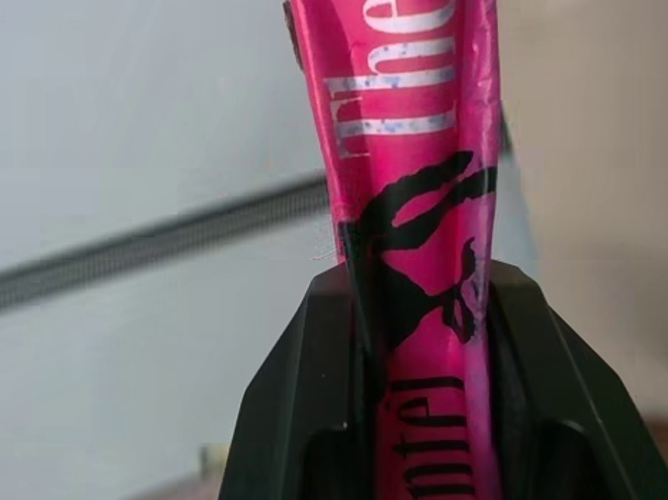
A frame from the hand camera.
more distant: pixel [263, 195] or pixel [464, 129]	pixel [263, 195]
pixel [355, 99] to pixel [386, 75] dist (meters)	0.005
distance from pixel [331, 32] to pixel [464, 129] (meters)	0.019
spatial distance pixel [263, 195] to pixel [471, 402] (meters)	0.603
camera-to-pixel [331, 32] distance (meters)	0.064
